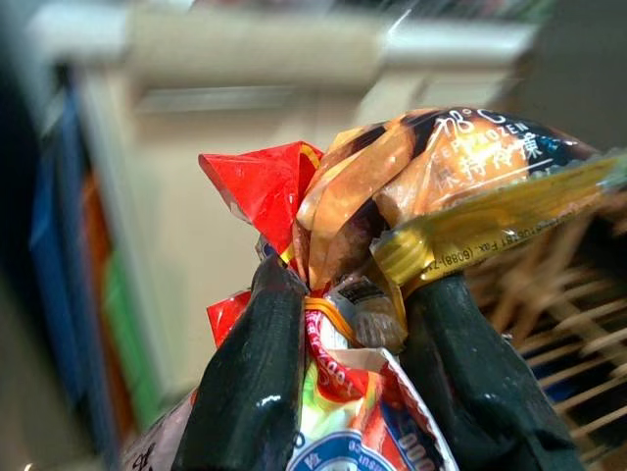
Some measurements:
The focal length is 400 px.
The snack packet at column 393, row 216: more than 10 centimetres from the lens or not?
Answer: Nope.
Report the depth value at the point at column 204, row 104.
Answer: 53.2 centimetres or so.
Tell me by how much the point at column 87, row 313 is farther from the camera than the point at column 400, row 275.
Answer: My estimate is 48.2 centimetres.
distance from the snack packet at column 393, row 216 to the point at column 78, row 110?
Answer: Close to 54.2 centimetres.
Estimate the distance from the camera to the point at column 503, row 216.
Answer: Roughly 7.0 centimetres from the viewpoint.
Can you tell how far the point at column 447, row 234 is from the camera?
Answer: Close to 7.1 centimetres.
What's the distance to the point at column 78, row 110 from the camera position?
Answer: Around 49.2 centimetres.
